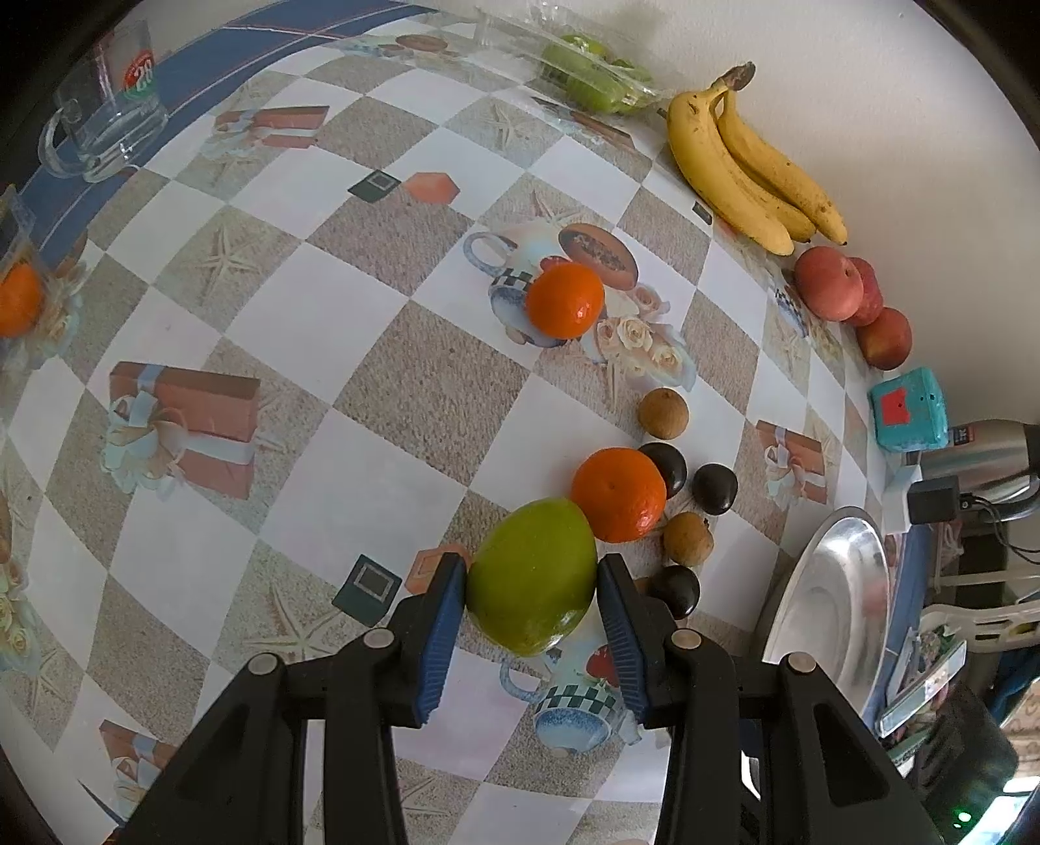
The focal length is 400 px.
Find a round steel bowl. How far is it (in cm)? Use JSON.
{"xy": [832, 608], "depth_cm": 24.4}
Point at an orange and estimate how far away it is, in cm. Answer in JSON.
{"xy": [619, 491], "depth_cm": 15.2}
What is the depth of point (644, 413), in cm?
18.8
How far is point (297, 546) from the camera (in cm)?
13.5
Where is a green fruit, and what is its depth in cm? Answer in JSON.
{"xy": [532, 576], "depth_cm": 10.9}
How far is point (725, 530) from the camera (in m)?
0.209
